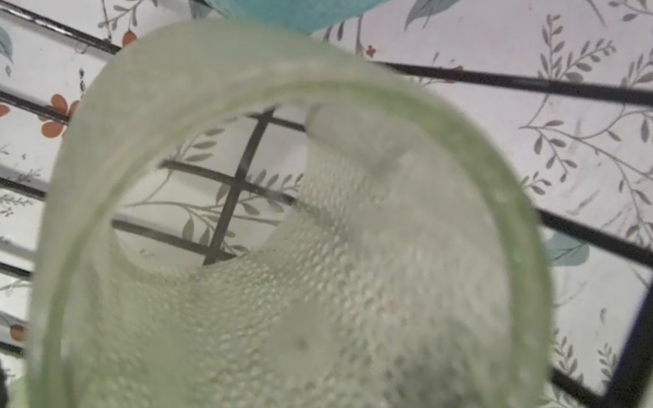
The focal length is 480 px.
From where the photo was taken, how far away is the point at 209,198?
18.5 cm

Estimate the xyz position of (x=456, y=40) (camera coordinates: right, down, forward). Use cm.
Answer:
(5.1, -6.4, 20.4)

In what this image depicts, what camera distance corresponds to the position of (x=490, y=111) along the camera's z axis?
217 millimetres

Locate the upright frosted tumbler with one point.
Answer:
[280,291]

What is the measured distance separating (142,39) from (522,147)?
0.164 meters

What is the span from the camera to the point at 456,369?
0.071 meters

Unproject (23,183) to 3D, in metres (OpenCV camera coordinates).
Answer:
(-0.113, -0.006, 0.159)

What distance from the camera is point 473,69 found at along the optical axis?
0.210m

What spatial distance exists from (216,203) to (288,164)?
0.105 feet

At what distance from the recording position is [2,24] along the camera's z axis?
14.3cm

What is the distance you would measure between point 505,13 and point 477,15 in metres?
0.012

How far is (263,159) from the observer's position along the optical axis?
189mm

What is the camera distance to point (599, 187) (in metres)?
0.244

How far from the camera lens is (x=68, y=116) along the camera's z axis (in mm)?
159

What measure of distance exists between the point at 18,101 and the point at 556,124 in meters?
0.215
